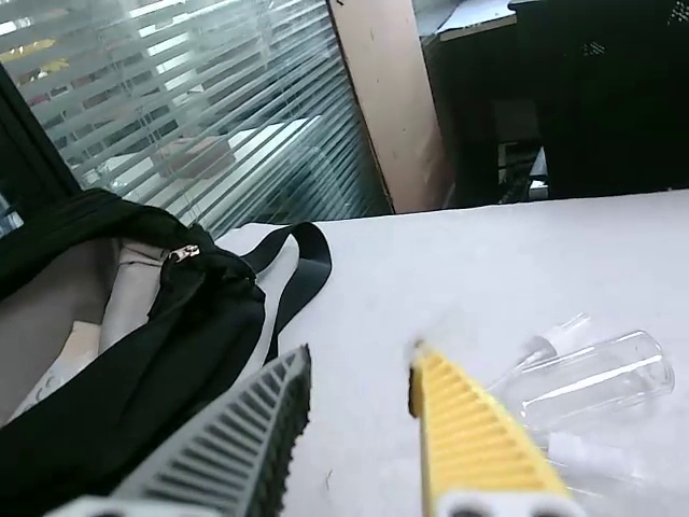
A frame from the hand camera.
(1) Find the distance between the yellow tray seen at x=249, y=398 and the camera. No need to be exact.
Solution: Can't see any yellow tray
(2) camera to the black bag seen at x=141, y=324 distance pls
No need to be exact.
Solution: Approximately 16 inches
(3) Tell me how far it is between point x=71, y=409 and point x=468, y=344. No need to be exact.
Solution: Approximately 12 inches
